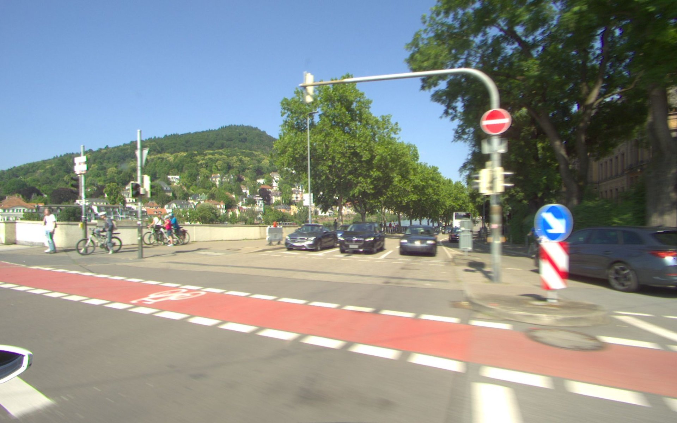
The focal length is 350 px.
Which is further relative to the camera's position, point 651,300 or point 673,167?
point 673,167

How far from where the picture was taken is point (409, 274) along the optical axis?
33.9 feet

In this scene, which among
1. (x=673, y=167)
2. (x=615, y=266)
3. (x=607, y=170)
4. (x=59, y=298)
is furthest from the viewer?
(x=607, y=170)

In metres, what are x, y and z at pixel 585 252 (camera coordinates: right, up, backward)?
(6.27, -0.85, -8.81)

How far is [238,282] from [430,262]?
26.7ft

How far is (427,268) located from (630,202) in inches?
401

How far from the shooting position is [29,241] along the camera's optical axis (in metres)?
16.7

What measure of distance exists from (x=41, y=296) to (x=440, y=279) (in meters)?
9.10

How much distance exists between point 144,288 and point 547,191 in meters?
23.3

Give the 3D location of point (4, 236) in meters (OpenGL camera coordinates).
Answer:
(-16.16, -0.85, -16.71)

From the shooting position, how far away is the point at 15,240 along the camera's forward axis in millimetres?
17231

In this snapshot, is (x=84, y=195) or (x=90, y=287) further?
(x=84, y=195)

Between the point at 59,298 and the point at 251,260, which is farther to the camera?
the point at 251,260

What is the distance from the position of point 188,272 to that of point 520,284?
9046 millimetres

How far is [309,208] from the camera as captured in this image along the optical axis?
2555cm

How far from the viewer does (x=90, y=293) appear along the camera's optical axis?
716 cm

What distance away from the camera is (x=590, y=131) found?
22.9m

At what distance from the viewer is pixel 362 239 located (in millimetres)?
16472

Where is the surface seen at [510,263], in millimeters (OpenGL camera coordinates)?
(7098, -1805, -14319)

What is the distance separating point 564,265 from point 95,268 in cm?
1210

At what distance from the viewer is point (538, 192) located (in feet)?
72.8

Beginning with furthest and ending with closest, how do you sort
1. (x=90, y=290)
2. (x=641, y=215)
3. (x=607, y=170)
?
(x=607, y=170) > (x=641, y=215) > (x=90, y=290)

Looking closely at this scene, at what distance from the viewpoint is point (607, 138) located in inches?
920
